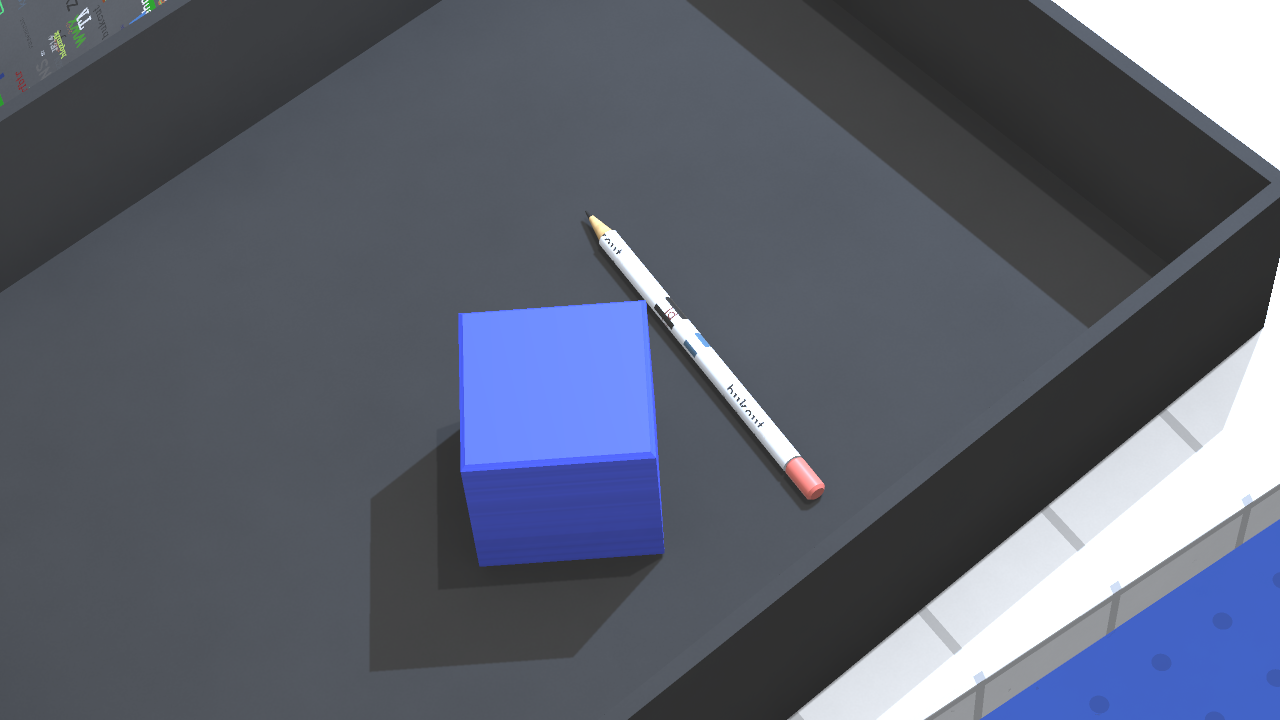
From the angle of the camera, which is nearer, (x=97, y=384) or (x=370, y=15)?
(x=97, y=384)

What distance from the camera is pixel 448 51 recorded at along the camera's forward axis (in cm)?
97.0

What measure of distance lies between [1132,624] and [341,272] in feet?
3.320

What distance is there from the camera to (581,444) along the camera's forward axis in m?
0.804

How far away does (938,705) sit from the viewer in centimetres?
81.8

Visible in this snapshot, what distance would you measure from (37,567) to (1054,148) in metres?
0.359

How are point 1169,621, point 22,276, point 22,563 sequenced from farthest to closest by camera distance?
point 1169,621
point 22,276
point 22,563

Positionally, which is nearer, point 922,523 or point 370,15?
point 922,523

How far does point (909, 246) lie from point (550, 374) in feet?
0.505

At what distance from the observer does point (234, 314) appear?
90.9 cm

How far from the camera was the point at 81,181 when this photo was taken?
0.912 m

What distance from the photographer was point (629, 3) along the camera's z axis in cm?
97.9

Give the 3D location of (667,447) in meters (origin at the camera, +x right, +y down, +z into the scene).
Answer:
(0.009, 0.028, 0.870)

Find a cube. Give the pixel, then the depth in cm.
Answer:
[559, 433], 80.6 cm

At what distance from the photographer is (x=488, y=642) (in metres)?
0.833

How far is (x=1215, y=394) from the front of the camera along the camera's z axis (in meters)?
0.874

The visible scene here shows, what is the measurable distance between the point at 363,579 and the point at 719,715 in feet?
0.437

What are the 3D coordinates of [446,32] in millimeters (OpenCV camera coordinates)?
(-69, -117, 975)
